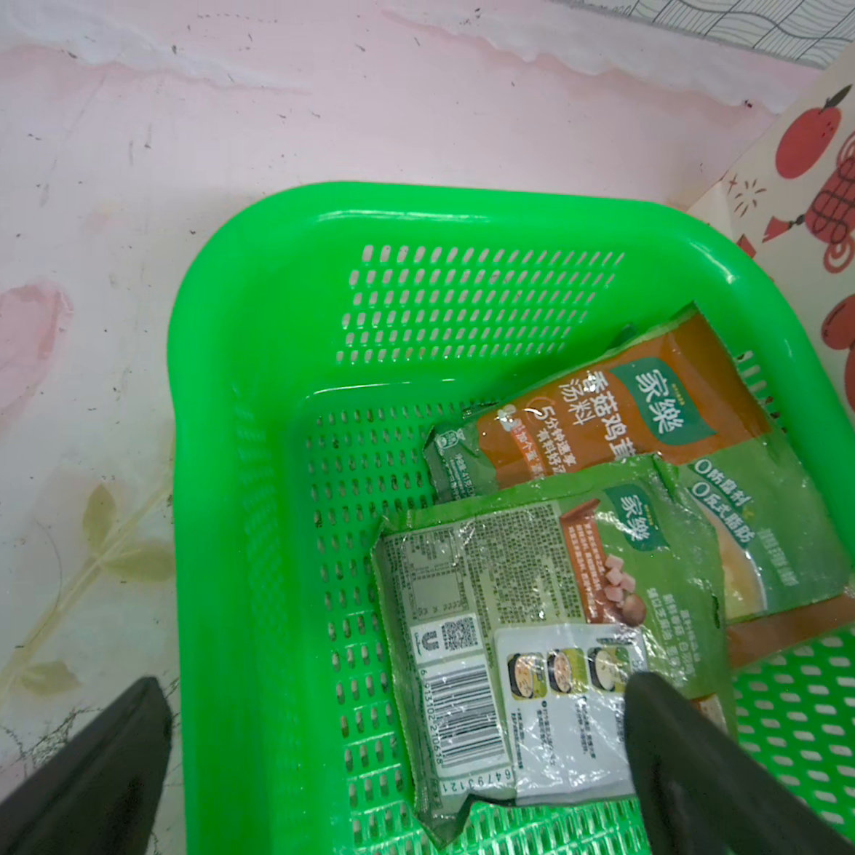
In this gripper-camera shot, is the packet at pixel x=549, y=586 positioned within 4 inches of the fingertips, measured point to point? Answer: nope
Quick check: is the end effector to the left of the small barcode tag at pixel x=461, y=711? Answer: yep
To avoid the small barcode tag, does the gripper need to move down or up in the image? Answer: up
